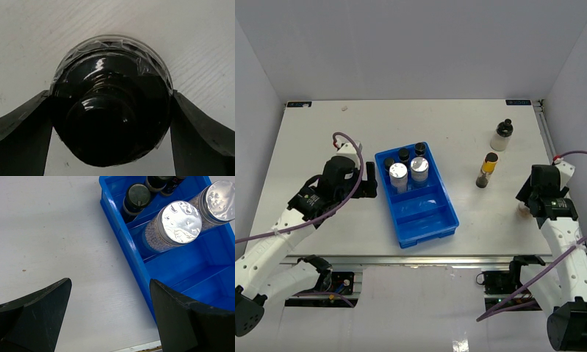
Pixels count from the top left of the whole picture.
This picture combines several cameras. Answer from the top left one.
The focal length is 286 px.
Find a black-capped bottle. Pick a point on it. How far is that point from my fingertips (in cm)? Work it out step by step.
Where the fingertips would meet: pixel (112, 99), depth ≈ 14.9 cm
Black-capped bottle: pixel (111, 108), depth ≈ 11.0 cm
Ahead = object depth - fingertip depth = 11.0 - 14.9 = -3.9 cm
Right of the fingertips ≈ 0.1 cm
Down from the fingertips ≈ -0.1 cm
Straight-line distance = √(ahead² + right² + down²) = √((-3.9)² + 0.1² + (-0.1)²) = 3.9 cm
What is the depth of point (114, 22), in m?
0.232
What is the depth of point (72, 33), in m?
0.233
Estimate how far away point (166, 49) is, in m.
0.233
